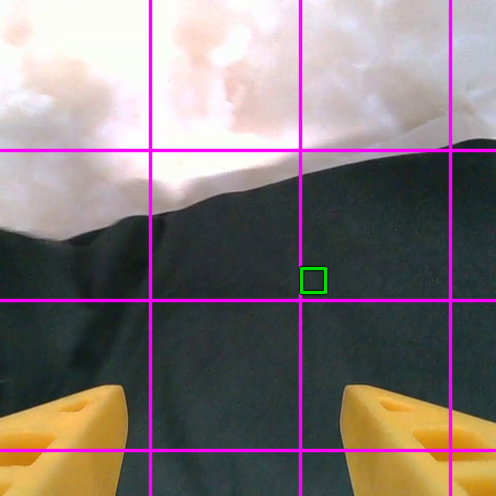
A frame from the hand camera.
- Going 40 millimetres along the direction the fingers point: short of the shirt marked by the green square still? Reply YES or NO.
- YES
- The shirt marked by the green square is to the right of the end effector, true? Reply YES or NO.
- YES
